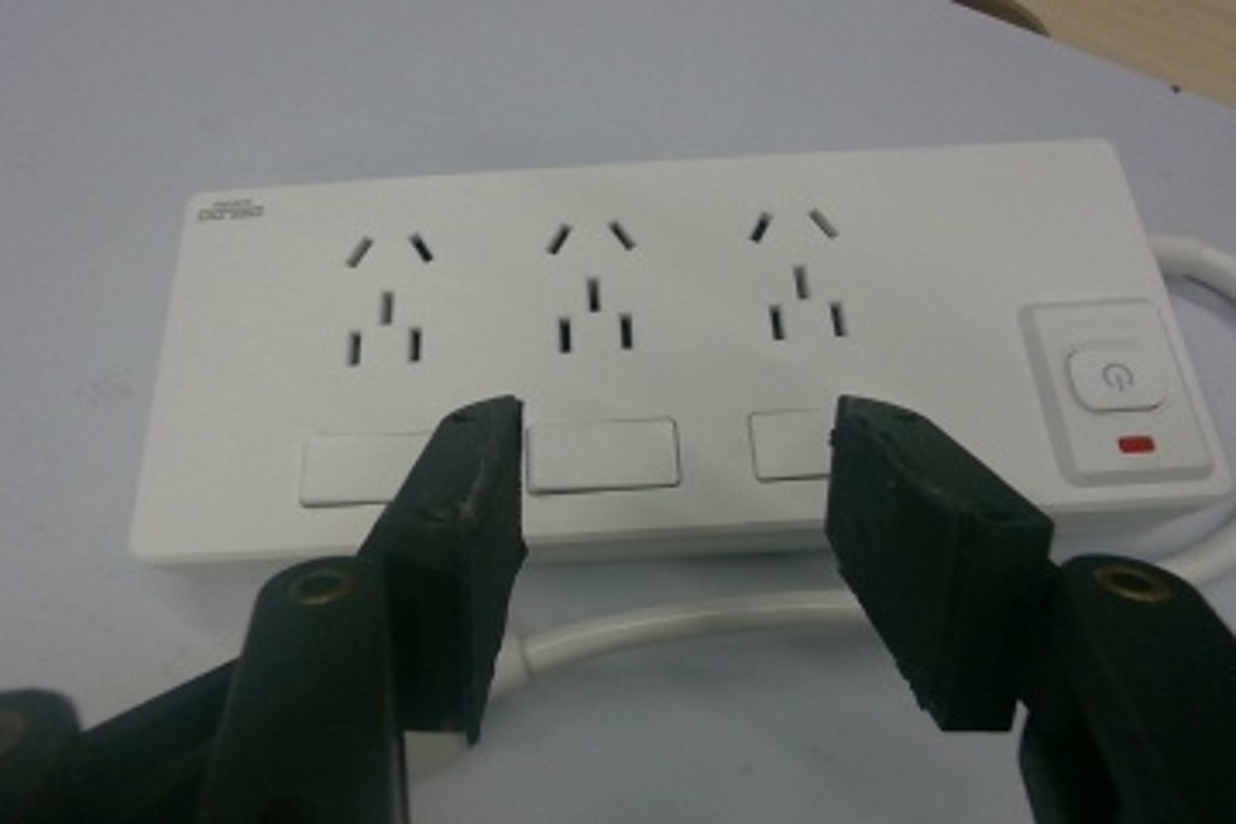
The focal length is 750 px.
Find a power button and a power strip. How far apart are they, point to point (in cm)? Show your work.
Power button: pixel (1114, 369), depth ≈ 14.6 cm
Power strip: pixel (678, 300), depth ≈ 15.7 cm
Gap in the image plane ≈ 8.6 cm
Depth gap = 15.7 − 14.6 = 1.1 cm
Distance = √(gap in the image plane² + depth gap²) = √(8.6² + 1.1²) = 8.7 cm
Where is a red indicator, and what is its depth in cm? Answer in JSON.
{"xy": [1134, 444], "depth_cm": 14.1}
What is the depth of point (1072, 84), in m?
0.206
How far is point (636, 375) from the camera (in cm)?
15.1
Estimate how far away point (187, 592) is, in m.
0.163
